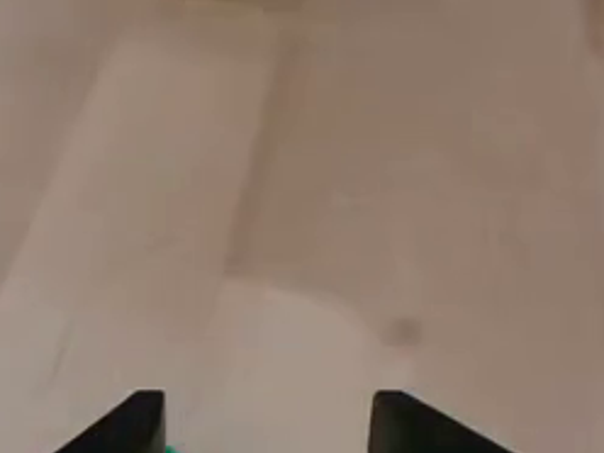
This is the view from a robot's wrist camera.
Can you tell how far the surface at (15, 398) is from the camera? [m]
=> Roughly 0.152 m from the viewpoint.
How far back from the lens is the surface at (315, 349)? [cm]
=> Roughly 17.4 cm.
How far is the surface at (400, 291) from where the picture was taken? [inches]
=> Estimated at 7.4 in.
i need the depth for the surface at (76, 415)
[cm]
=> Looks like 15.3 cm.
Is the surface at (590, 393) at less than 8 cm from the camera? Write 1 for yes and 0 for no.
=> 0
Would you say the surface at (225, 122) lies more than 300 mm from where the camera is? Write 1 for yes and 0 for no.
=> 0
